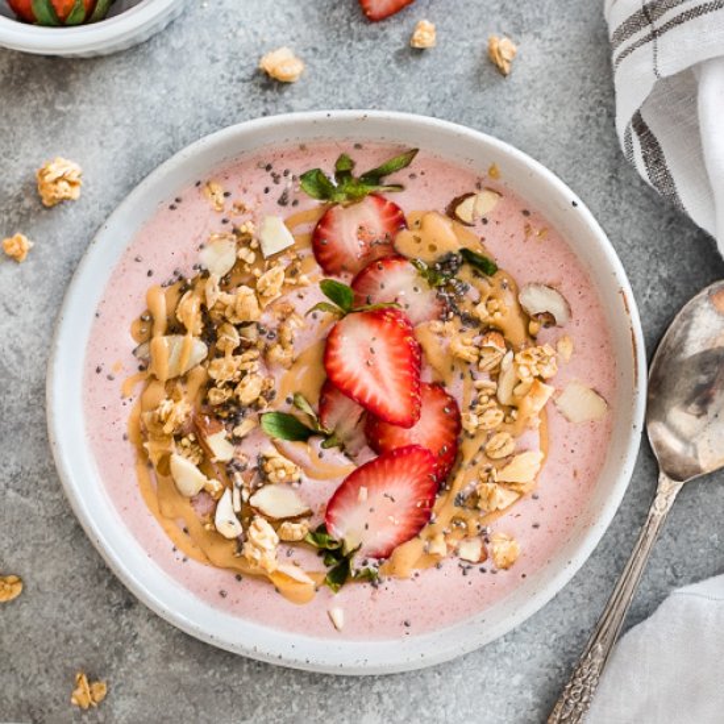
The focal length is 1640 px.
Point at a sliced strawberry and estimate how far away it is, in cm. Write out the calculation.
Position in the image: (377, 363)
Edge pixels: (352, 313), (410, 427)
Size in pixels = √((410 − 352)² + (427 − 313)²) = 128 px
True size ≈ 3.4 cm
Distance from the camera = focal length × true size ÷ size in pixels = 1640 × 3.4 ÷ 128 = 43.6 cm
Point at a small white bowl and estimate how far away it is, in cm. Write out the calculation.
Position in the image: (253, 632)
Edge pixels: (63, 485), (632, 295)
Size in pixels = √((632 − 63)² + (485 − 295)²) = 600 px
True size ≈ 16.0 cm
Distance from the camera = focal length × true size ÷ size in pixels = 1640 × 16.0 ÷ 600 = 43.7 cm
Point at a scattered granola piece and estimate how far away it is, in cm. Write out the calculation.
Position in the image: (261, 545)
Edge pixels: (257, 516), (267, 571)
Size in pixels = √((267 − 257)² + (571 − 516)²) = 56 px
True size ≈ 1.5 cm
Distance from the camera = focal length × true size ÷ size in pixels = 1640 × 1.5 ÷ 56 = 43.9 cm
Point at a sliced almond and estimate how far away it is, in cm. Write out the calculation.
Position in the image: (279, 502)
Edge pixels: (250, 498), (308, 507)
Size in pixels = √((308 − 250)² + (507 − 498)²) = 59 px
True size ≈ 1.6 cm
Distance from the camera = focal length × true size ÷ size in pixels = 1640 × 1.6 ÷ 59 = 44.5 cm
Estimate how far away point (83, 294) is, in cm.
43.6
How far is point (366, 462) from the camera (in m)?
0.45
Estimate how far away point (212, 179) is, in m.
0.44
